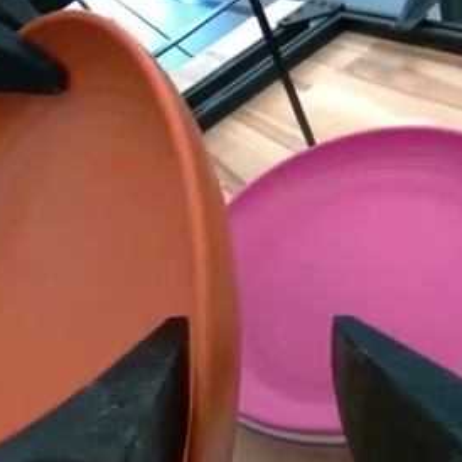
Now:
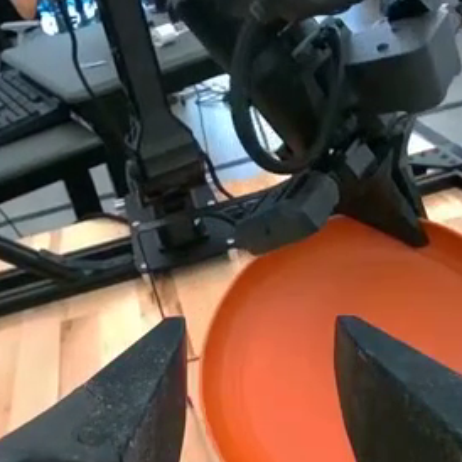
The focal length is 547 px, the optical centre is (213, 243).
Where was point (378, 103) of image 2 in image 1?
moved
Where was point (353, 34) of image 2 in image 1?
out of view
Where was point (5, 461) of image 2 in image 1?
on the gripper
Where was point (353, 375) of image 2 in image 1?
on the gripper
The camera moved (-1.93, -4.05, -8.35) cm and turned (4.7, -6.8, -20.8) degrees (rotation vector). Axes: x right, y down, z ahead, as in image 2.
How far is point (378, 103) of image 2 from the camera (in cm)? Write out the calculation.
In image 1: it moved, so can't triangulate
Estimated depth ≈ 28.8 cm
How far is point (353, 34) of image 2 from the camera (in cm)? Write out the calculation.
In image 1: out of view, so can't triangulate
Estimated depth ≈ 29.1 cm
